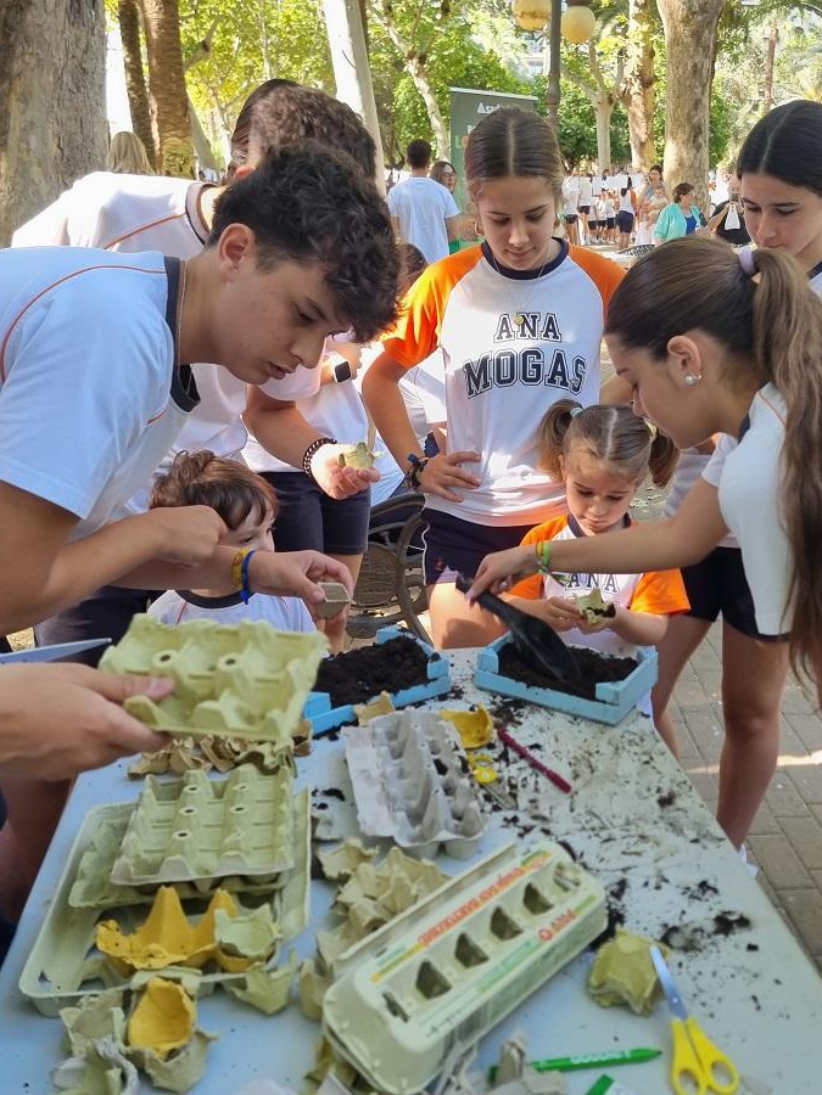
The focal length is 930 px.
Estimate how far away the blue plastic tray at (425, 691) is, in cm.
221.3
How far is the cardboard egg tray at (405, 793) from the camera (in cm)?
181.3
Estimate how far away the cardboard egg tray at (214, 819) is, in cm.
166.4
